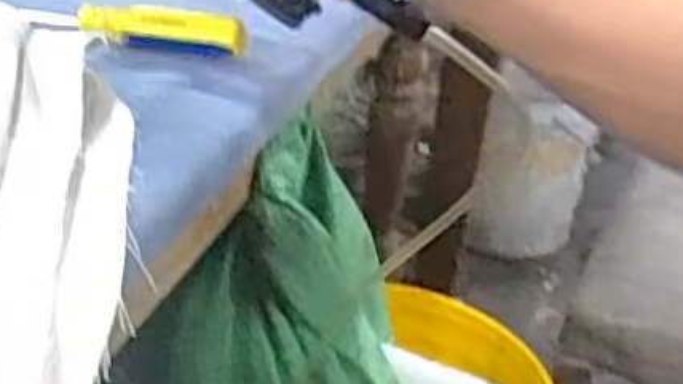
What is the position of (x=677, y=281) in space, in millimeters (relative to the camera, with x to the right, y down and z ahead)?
(317, 85, 1018)

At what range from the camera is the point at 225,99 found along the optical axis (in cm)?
58.4

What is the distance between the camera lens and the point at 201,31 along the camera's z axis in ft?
2.020

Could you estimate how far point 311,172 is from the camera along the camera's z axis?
801mm

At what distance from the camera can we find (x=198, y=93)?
0.589 metres

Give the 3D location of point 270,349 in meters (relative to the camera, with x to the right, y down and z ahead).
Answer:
(-0.059, 0.128, 0.812)

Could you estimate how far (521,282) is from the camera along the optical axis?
190.9 centimetres

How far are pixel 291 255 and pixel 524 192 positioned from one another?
105.0 cm

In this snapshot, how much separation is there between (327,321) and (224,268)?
0.101m

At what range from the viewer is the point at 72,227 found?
0.418 m

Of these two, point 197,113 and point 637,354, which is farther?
point 637,354

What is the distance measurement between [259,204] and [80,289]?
351mm

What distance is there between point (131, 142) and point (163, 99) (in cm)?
5.7

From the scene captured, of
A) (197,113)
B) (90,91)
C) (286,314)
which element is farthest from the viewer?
(286,314)

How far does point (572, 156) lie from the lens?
174.1 cm

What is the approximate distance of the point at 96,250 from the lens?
420 millimetres

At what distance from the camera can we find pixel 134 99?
22.07 inches

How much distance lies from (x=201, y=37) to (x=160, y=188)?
0.159 meters

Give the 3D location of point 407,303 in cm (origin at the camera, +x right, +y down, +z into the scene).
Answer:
(7.1, 12.6, 115.4)

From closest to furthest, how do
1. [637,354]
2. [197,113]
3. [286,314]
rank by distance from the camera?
[197,113] → [286,314] → [637,354]

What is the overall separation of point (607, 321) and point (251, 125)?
0.571m

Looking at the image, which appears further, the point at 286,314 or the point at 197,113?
the point at 286,314

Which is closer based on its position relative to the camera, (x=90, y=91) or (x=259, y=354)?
(x=90, y=91)
